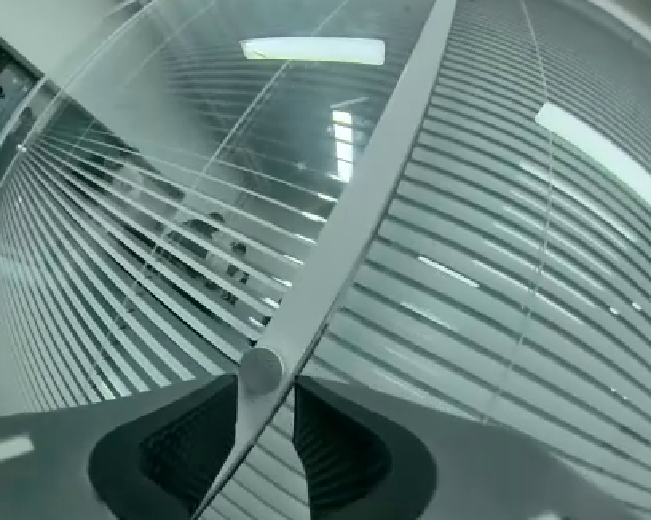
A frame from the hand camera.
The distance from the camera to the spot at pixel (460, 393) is 17.6cm.
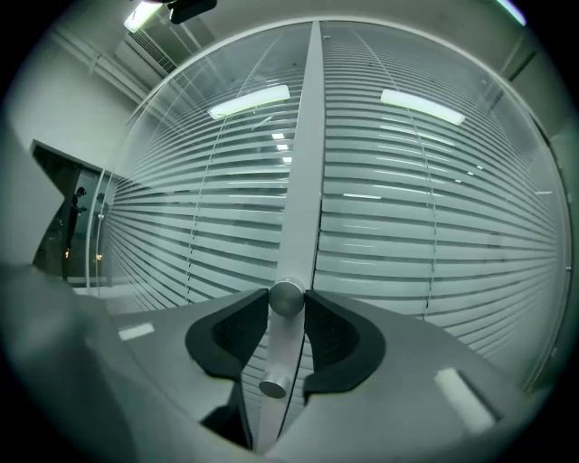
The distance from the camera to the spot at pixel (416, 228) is 11.9cm.
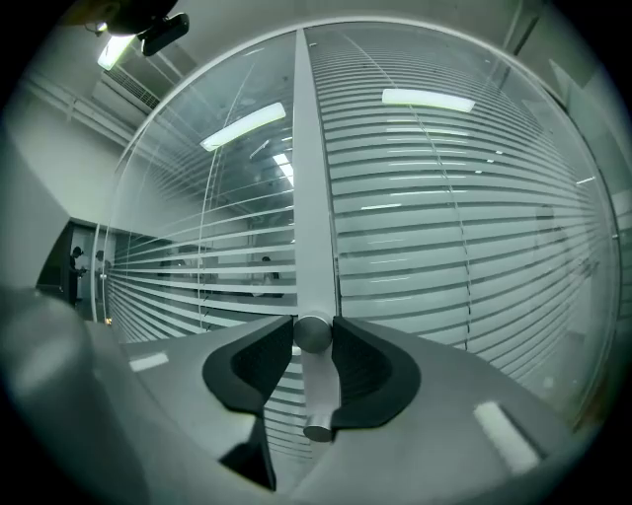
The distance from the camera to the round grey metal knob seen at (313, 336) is 11.5cm.
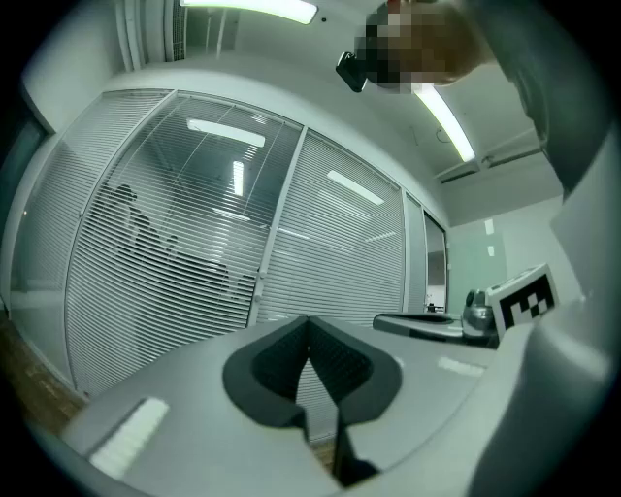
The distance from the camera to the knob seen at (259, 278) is 66.9cm.
